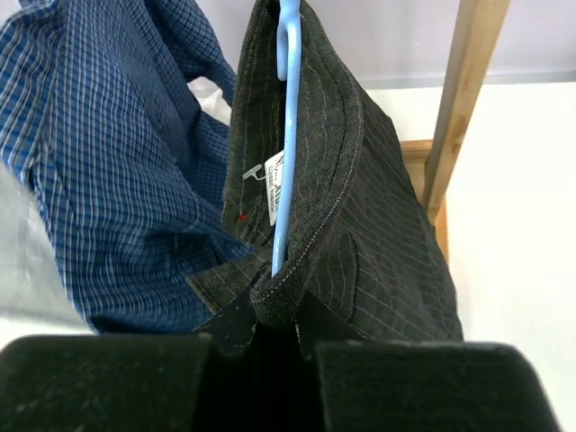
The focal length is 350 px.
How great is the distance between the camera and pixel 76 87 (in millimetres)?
238

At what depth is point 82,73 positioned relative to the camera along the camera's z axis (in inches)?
9.61

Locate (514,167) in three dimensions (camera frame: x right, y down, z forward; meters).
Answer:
(0.355, -0.080, 0.548)

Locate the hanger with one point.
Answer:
(286, 135)

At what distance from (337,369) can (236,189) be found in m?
0.15

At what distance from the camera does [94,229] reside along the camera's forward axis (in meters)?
0.23

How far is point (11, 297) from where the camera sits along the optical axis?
13.81 inches

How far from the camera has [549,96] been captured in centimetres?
57.4

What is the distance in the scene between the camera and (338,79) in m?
0.12

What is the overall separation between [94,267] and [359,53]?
1.860 feet

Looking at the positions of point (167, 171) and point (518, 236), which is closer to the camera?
point (167, 171)

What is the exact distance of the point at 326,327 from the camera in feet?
0.27

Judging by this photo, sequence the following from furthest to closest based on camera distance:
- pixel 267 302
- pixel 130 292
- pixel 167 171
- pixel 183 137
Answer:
pixel 183 137, pixel 167 171, pixel 130 292, pixel 267 302

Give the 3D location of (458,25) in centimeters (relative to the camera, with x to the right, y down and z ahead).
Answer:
(11.0, -12.5, 22.5)

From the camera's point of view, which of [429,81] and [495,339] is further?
[429,81]

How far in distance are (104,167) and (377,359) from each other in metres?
0.26

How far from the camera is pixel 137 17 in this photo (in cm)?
36.1

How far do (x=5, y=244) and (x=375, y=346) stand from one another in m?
0.41
